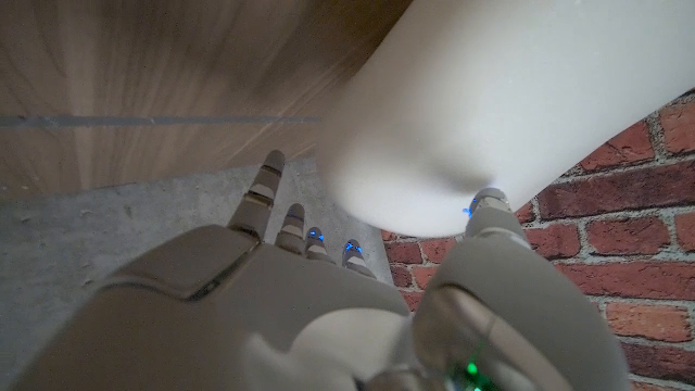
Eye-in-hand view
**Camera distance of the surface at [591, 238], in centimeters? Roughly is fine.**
Approximately 40cm.

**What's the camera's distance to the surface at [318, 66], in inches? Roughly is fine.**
Approximately 9in.

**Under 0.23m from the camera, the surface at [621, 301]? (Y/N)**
N.

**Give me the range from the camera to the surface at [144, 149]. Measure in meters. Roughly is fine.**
Approximately 0.27m.

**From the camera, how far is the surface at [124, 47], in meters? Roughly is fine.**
Approximately 0.14m.

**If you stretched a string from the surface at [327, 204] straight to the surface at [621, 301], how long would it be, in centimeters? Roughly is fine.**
Approximately 58cm.

